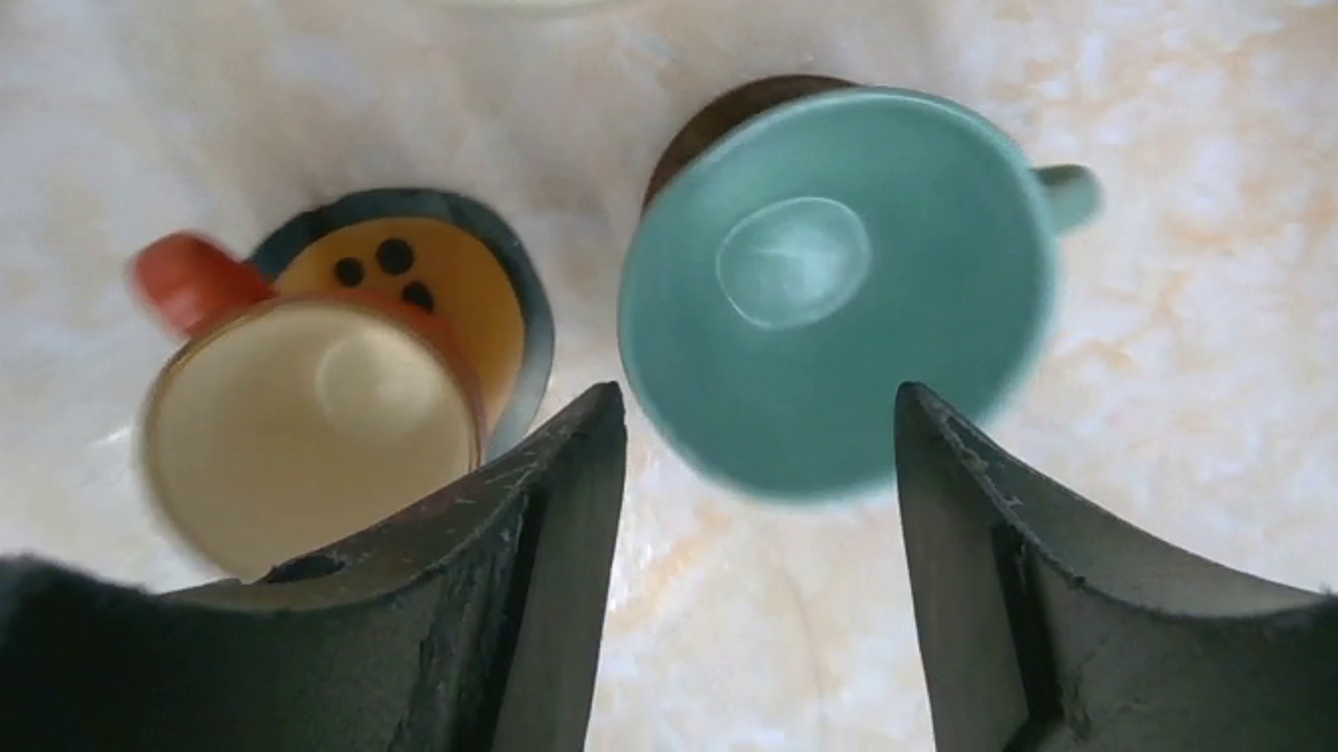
### If you cropped rows off the bottom of the photo one at a time, which of the teal cup or the cream-inside mug would disappear first?
The cream-inside mug.

### A sideways reach starts at the cream-inside mug and ends at the teal cup. Which image direction is that, right or left?
Right.

### If a scanner swept across the photo starting from its right edge, which would it reach first, the teal cup or the cream-inside mug?
The teal cup.

### Suppose a sheet of paper hides the photo's left half. Would most of the round coaster at x=415, y=244 be hidden?
Yes.

### Suppose the right side of the image were blacked out. Would the round coaster at x=415, y=244 be hidden?
No.

